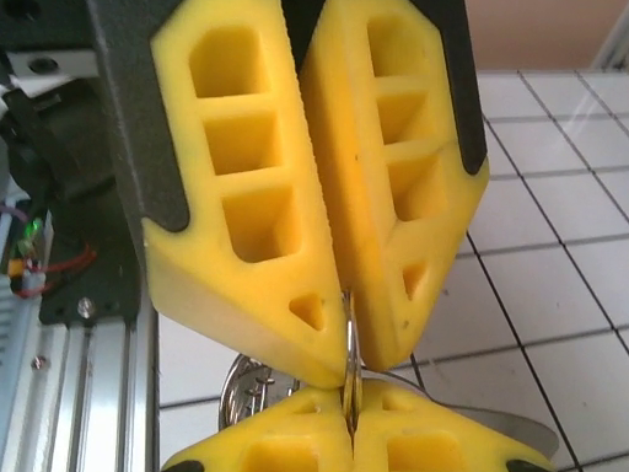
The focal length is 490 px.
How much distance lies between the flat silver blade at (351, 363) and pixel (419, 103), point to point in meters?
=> 0.044
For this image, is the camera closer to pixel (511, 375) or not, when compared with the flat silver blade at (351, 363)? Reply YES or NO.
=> NO
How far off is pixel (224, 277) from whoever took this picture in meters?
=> 0.067
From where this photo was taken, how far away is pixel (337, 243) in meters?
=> 0.087
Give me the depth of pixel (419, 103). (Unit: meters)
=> 0.081
